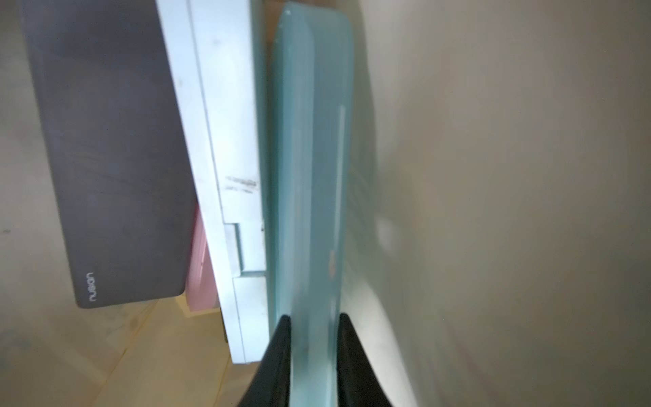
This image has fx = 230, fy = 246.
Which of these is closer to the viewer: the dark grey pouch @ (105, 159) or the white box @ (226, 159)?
The white box.
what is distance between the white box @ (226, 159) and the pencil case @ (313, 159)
Approx. 3.8 centimetres.
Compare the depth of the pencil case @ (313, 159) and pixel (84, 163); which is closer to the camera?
The pencil case @ (313, 159).
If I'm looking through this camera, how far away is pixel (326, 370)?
Approx. 8.8 centimetres.
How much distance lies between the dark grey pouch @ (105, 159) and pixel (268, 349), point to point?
Approx. 13.7 centimetres.
